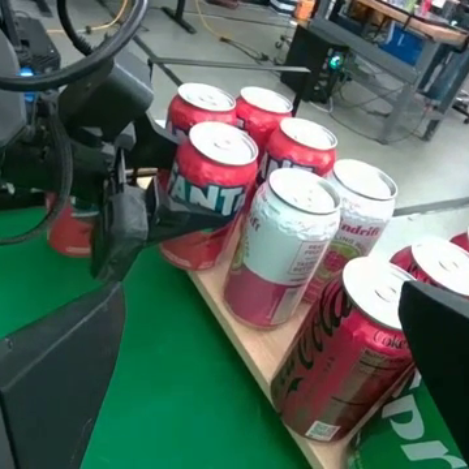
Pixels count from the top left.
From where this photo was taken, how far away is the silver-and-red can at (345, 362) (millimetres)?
234
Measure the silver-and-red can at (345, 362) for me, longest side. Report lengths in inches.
5
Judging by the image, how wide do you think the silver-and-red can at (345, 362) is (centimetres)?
6
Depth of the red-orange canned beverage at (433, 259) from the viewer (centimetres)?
27
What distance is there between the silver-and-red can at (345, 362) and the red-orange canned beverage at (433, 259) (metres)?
0.10
